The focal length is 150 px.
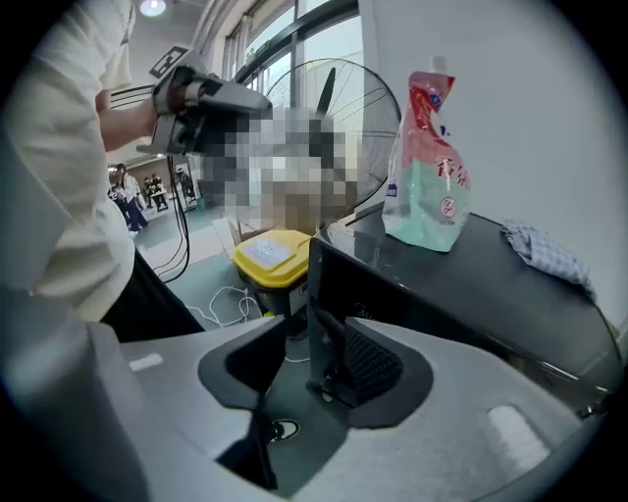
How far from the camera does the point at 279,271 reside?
55.9 centimetres

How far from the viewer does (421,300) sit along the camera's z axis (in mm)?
94

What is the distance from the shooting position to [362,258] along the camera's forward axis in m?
0.136

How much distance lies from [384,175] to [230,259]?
1536mm

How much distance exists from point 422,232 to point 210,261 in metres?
1.777

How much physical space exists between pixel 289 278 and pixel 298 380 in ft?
1.896

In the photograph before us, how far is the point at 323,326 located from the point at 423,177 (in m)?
0.246

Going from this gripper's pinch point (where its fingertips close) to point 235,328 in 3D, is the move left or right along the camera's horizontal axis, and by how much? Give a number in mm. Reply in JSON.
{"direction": "left", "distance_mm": 40}

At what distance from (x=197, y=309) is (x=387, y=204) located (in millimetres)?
1345

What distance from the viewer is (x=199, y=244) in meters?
1.694

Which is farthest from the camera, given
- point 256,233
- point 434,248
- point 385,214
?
point 256,233

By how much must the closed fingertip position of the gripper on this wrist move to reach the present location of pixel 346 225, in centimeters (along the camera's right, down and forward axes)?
(5.4, -8.4, 9.9)

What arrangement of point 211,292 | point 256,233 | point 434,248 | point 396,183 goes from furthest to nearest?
point 211,292
point 256,233
point 396,183
point 434,248

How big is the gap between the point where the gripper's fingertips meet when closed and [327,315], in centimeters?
10.4

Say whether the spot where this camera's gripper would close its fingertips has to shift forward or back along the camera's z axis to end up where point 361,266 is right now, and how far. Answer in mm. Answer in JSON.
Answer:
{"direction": "forward", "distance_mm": 24}

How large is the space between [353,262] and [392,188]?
0.127 m

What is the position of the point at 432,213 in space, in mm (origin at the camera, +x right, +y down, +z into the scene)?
(133, -38, 138)

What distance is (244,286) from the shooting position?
1134mm

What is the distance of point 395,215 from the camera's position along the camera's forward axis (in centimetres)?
17.6

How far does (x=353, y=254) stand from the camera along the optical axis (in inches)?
5.57

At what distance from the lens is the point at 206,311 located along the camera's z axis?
3.005 ft

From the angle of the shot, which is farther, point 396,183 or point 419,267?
point 396,183

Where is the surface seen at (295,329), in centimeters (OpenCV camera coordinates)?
(-10.6, 49.9, 81.8)

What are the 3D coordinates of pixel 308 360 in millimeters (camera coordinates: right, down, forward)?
(-27, 631, 705)

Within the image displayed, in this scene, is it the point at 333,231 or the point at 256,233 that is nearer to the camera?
the point at 333,231

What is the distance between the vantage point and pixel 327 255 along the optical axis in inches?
6.42

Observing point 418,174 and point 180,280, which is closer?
point 418,174
